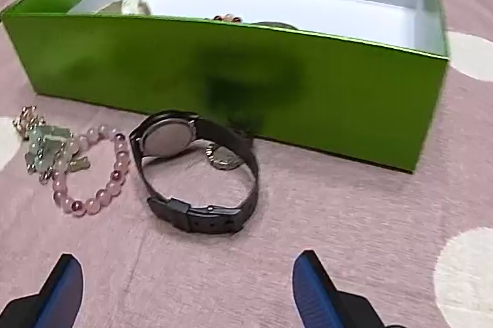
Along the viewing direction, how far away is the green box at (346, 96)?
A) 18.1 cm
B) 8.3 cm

A)

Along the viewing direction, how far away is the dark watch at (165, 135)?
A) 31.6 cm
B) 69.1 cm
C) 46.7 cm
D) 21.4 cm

D)

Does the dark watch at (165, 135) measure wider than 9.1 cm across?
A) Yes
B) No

B)

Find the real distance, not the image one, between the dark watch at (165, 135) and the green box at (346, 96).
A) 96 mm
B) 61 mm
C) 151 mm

A)

